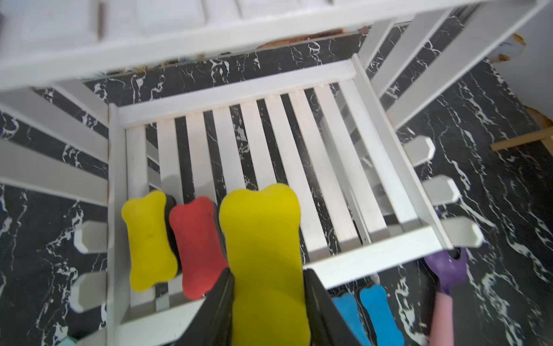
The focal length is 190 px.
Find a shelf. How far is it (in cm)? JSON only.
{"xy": [282, 134], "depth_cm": 21.1}
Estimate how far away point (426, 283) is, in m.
0.289
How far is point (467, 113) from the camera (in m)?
0.380
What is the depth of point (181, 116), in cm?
22.8
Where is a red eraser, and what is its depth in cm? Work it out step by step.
Location: (196, 248)
Opposite edges: (178, 252), (220, 243)
Size in pixels = √((220 - 178)² + (252 - 243)²) = 43 px
True size ≈ 3.3 cm
Depth = focal length · true size / size in pixels = 190 · 3.3 / 43 = 14.6 cm
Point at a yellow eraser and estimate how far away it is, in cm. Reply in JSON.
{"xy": [267, 240], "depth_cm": 8.5}
